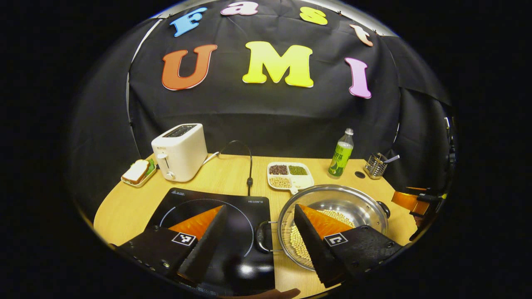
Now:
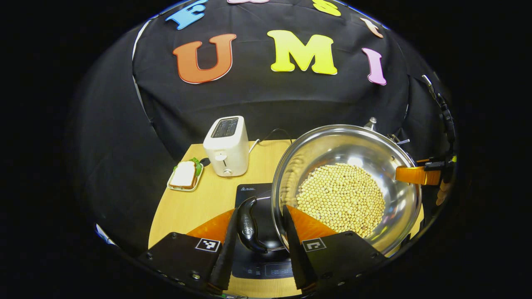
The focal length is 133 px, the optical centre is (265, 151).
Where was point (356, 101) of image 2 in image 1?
[336, 117]
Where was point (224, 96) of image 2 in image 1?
[194, 105]
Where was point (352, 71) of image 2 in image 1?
[331, 83]
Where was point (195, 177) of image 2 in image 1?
[144, 174]
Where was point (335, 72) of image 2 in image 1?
[310, 84]
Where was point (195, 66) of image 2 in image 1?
[176, 73]
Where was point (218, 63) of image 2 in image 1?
[195, 72]
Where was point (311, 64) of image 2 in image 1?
[285, 76]
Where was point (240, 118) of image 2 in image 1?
[198, 125]
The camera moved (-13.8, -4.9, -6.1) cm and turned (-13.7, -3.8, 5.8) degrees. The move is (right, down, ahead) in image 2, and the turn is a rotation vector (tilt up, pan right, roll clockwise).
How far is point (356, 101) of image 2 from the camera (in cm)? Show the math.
Match in image 1: (336, 117)
Lens distortion: too large to triangulate
Depth by eye ≈ 57.3 cm
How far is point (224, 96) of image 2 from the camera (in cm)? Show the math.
Match in image 1: (194, 105)
Lens distortion: too large to triangulate
Depth by eye ≈ 53.8 cm
